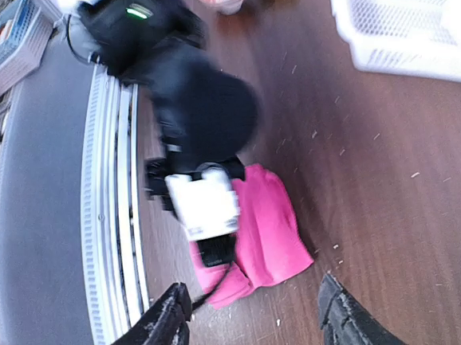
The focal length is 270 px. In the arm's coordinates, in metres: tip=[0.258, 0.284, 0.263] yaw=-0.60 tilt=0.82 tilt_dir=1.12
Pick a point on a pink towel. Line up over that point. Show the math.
Pink towel: pixel (272, 255)
Spot straight below the gripper: (285, 269)
Error right in the image ≈ -0.016 m
Error up in the image ≈ 0.018 m
Image right, in the arm's axes = (cos(yaw), sin(yaw)) = (cos(-0.60), sin(-0.60)) = (0.825, -0.565)
Image up, in the arm's axes = (-sin(yaw), cos(yaw)) = (0.565, 0.825)
Move = error right * image right + error up * image up = -0.016 * (0.825, -0.565) + 0.018 * (0.565, 0.825) = (-0.003, 0.024) m
New position = tip + move = (0.258, 0.284) + (-0.003, 0.024) = (0.255, 0.308) m
Distance to move = sqrt((-0.003)^2 + 0.024^2) = 0.024 m
Already lined up (within 0.02 m)? 0.024 >= 0.02, so no
